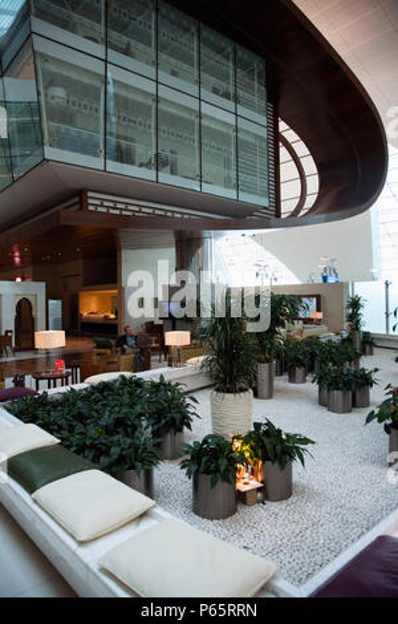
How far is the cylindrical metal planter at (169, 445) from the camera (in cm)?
460.5
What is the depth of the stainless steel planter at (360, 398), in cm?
653.9
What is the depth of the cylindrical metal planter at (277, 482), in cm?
365.0
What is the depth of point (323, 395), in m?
6.693
